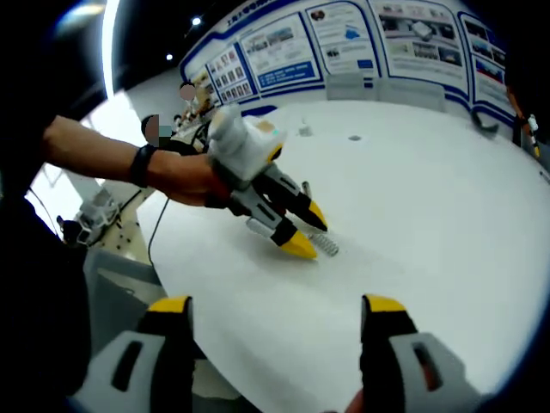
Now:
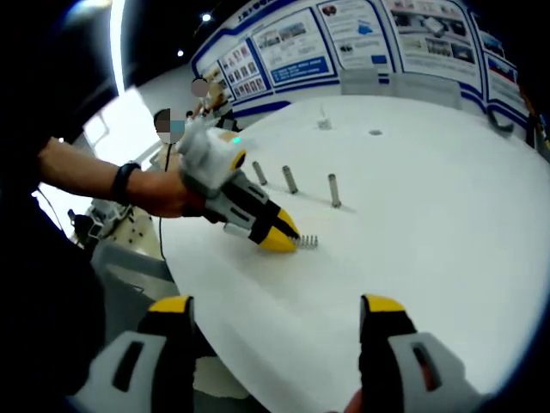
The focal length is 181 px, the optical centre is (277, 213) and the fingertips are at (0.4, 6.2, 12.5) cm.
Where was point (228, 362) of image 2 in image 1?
[219, 364]
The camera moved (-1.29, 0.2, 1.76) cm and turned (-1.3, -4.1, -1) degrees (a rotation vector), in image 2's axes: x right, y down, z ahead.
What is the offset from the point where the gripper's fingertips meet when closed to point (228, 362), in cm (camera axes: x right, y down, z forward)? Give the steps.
Same point in image 1: (219, 364)
Lens distortion: too large to triangulate
Estimated depth ≈ 15.7 cm
Right of the camera ≈ -6.0 cm
Down from the camera ≈ 18.1 cm
From the fingertips = (right, down, depth) − fingertips = (-6.0, 18.1, 15.7) − (0.4, 6.2, 12.5) = (-6.4, 11.9, 3.2) cm
Between the fingers? no
